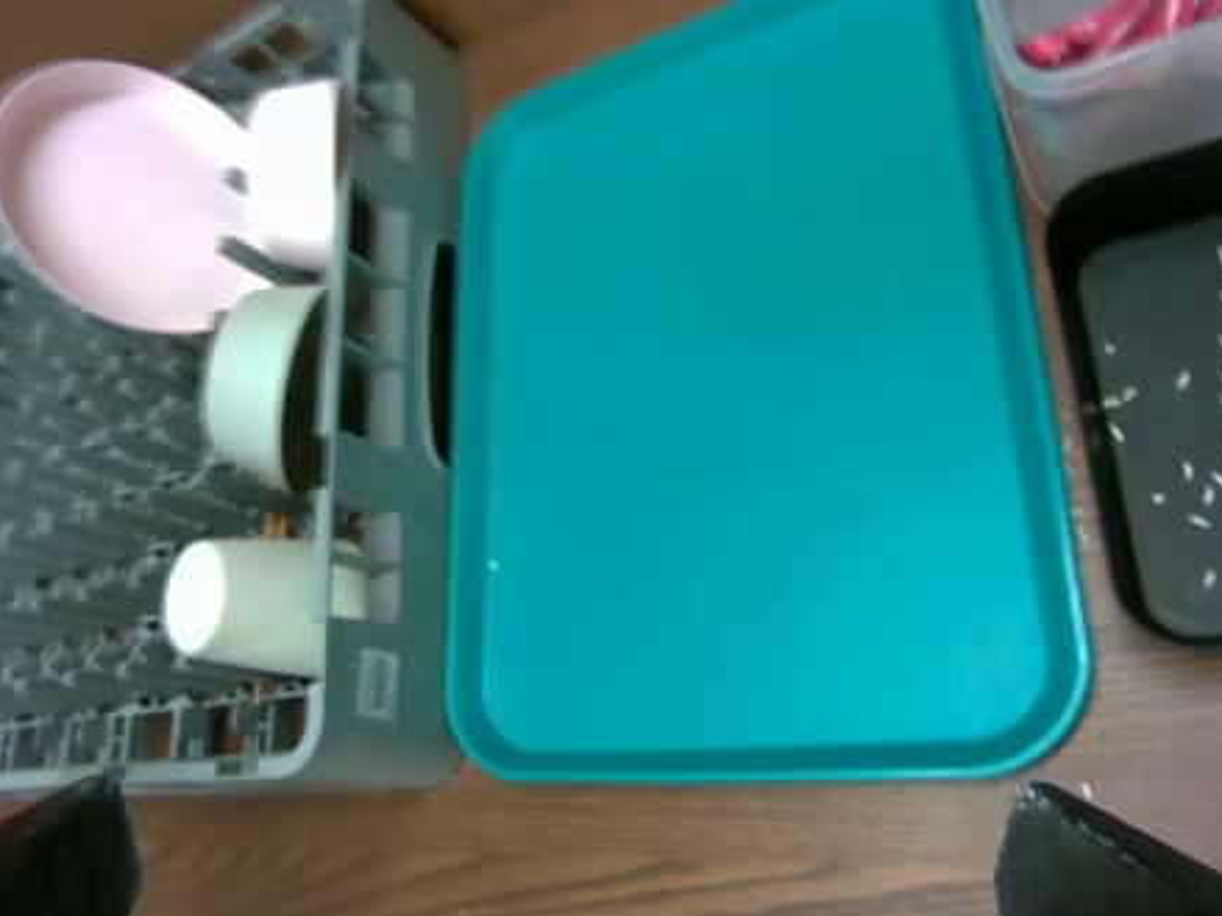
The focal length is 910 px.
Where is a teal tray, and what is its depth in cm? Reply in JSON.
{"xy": [766, 574], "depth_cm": 42.0}
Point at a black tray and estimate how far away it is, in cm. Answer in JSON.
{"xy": [1148, 218], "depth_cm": 36.3}
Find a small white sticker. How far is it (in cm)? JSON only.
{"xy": [377, 686], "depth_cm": 44.1}
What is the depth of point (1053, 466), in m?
0.358
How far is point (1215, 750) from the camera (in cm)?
31.9
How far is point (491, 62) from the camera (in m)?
0.617
